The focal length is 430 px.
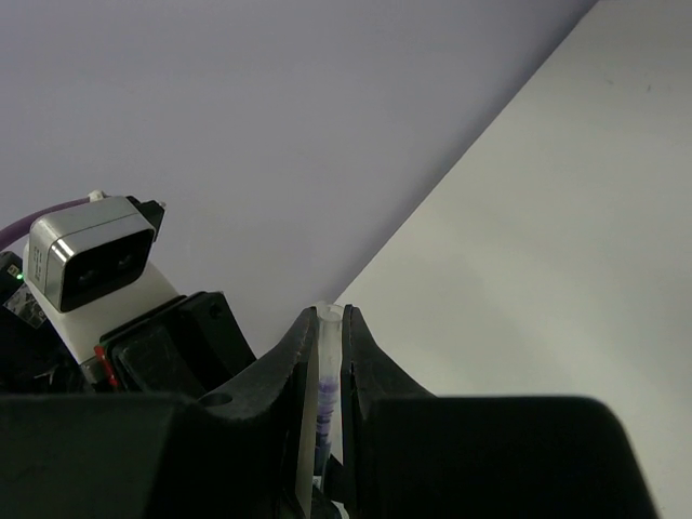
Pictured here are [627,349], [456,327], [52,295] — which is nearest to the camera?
[52,295]

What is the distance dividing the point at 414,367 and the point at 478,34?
45.1 cm

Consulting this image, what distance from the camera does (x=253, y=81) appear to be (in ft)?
1.69

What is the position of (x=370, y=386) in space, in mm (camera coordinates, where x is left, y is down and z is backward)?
(-4, 23, -80)

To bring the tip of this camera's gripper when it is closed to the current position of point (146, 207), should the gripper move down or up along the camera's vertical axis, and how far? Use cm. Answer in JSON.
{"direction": "up", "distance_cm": 4.5}

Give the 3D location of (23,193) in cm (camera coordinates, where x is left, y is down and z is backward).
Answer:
(36.9, -7.9, -48.0)

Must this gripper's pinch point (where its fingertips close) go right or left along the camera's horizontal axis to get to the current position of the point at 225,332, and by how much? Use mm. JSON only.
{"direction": "left", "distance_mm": 56}

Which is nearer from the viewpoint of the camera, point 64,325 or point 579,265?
point 64,325

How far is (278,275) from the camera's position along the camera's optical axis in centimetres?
64.5

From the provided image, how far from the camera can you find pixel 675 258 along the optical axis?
346 mm

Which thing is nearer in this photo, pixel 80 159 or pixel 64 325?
pixel 64 325

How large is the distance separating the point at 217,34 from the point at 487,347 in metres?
0.45

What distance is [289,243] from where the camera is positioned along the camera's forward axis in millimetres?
627

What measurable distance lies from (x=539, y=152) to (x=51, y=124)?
1.837 feet

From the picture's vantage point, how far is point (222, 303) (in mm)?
219

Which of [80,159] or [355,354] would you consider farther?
[80,159]

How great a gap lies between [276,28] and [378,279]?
1.122 feet

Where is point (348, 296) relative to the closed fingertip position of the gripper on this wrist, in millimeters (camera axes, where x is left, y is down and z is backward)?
(-6, 32, -487)

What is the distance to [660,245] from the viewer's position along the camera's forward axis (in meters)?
0.36

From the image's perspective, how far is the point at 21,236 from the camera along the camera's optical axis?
22.4cm

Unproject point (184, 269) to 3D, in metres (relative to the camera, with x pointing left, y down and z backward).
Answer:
(0.227, 0.010, -0.592)

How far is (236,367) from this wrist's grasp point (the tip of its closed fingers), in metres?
0.08

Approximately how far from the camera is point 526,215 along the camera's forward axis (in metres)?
0.48

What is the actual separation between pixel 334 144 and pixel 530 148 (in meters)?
0.25

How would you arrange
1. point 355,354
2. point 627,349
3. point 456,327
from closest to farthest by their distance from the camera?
point 355,354
point 627,349
point 456,327

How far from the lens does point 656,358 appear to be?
1.043ft
